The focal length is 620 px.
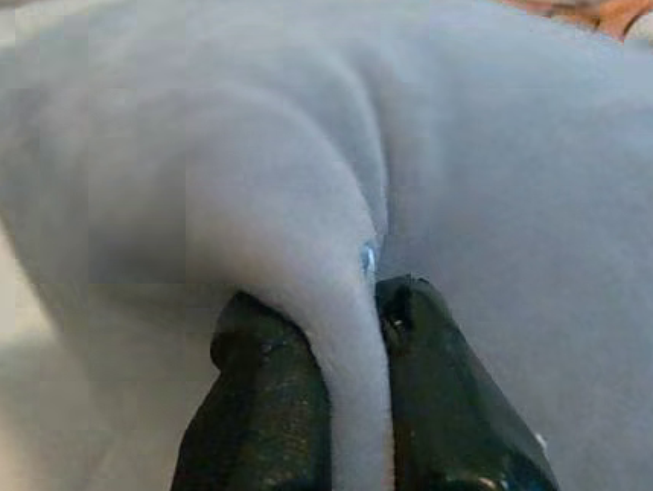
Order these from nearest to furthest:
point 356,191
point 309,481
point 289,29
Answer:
point 309,481
point 356,191
point 289,29

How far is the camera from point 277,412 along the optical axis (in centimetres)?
6.3

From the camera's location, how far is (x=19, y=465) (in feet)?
0.992

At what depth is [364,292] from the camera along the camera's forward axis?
77mm

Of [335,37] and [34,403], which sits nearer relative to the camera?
[335,37]

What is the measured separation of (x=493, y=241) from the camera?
0.372 ft

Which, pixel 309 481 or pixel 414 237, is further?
pixel 414 237

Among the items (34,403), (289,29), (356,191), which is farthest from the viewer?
(34,403)

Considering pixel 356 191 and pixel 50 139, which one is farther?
pixel 50 139

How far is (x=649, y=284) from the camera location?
0.110 metres

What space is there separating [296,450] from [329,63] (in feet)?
0.256

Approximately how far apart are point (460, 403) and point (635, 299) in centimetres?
5.9

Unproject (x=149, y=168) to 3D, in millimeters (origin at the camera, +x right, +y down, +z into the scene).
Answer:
(-29, -12, 100)

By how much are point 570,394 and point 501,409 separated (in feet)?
0.127

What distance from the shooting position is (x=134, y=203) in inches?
3.96

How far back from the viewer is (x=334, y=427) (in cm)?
6.8

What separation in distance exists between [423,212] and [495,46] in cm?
5.0

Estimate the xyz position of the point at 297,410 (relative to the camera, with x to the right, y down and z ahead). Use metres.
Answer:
(-0.003, 0.017, 0.064)

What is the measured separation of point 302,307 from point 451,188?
0.172 ft

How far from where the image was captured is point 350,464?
0.221 ft

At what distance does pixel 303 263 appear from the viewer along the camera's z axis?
0.250 feet

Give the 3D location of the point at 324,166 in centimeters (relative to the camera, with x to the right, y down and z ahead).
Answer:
(0.0, -1.2, 9.4)
